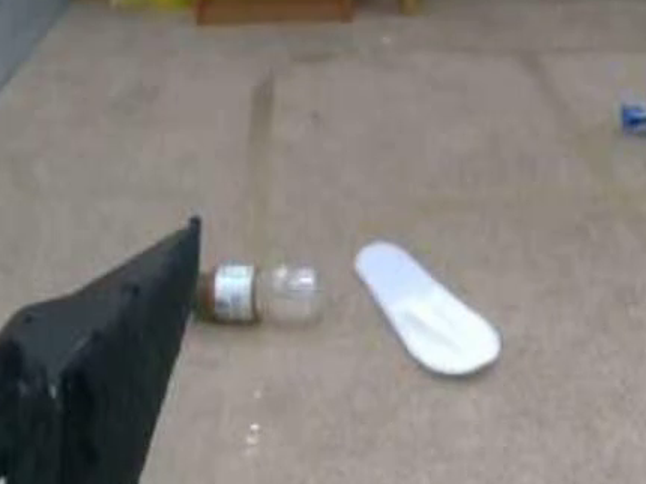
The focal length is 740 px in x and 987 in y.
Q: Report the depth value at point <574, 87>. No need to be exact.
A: Depth: 153 centimeters.
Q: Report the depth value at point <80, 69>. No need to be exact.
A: Depth: 169 centimeters.
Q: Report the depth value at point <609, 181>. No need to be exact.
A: Depth: 121 centimeters.
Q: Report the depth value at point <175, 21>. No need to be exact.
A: Depth: 194 centimeters.
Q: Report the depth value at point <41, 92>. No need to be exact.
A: Depth: 161 centimeters.
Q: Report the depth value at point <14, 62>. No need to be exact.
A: Depth: 177 centimeters.
